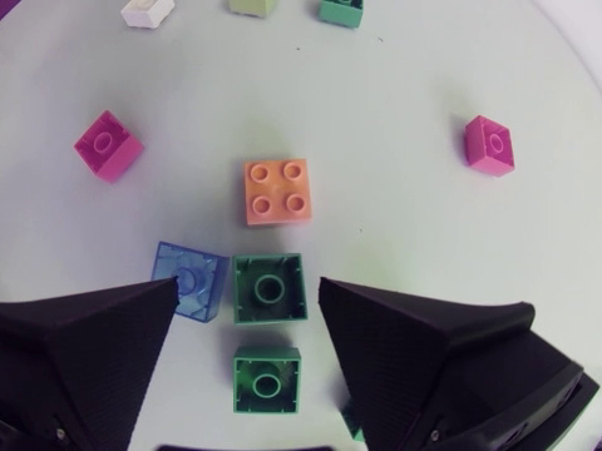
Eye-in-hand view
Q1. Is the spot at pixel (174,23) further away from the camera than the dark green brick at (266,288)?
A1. Yes.

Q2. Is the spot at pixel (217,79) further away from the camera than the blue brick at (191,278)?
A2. Yes.

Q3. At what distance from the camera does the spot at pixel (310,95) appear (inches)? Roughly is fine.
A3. I'd estimate 6 inches.

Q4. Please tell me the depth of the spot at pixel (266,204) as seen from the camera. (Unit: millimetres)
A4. Close to 135 millimetres.

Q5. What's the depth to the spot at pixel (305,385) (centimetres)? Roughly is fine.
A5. Close to 14 centimetres.

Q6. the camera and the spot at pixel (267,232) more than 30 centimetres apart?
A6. No.

